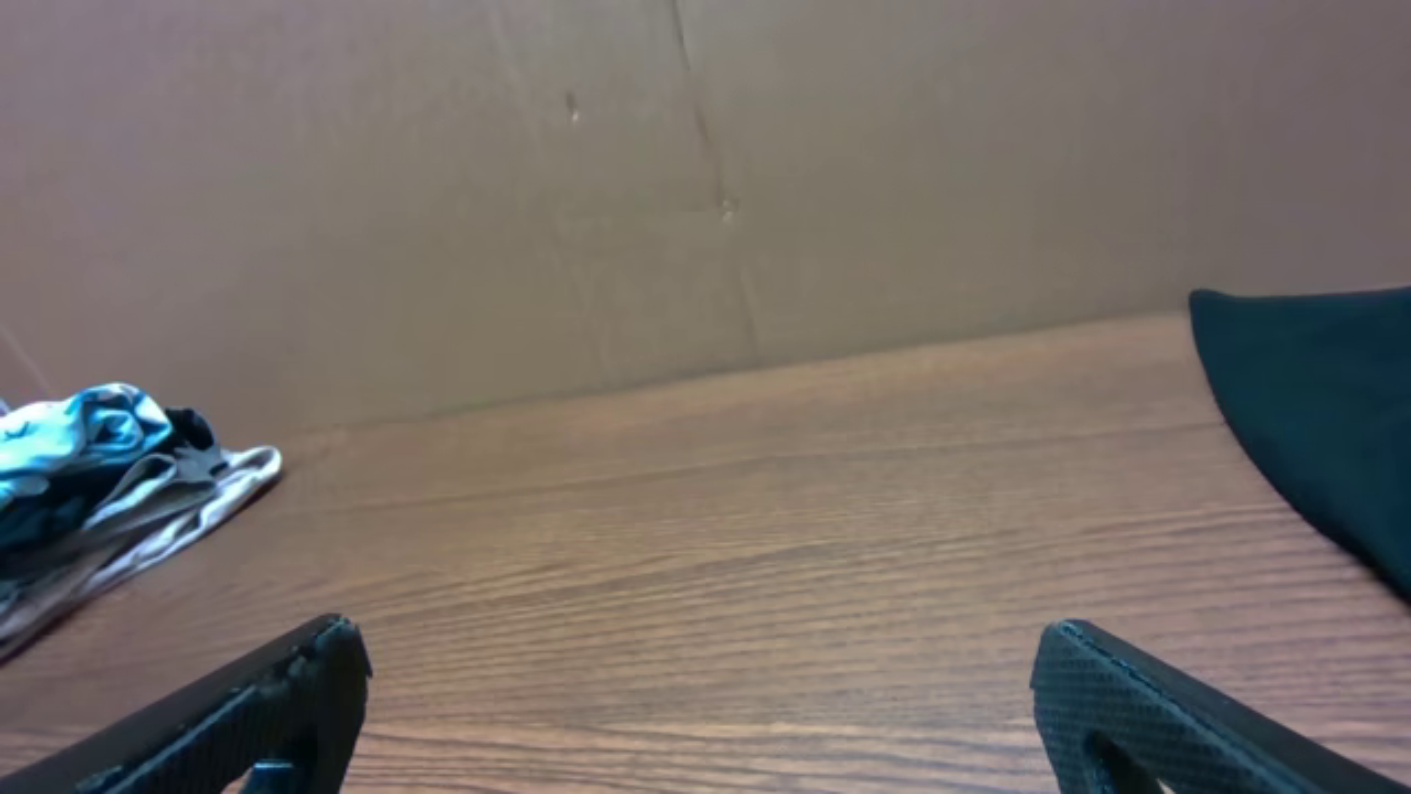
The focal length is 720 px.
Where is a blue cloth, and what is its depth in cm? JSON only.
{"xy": [95, 431], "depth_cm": 55.0}
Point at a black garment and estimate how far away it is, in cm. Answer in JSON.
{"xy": [1306, 356], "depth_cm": 43.4}
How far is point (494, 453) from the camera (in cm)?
61.9
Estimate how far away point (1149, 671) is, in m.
0.074
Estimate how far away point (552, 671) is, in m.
0.366
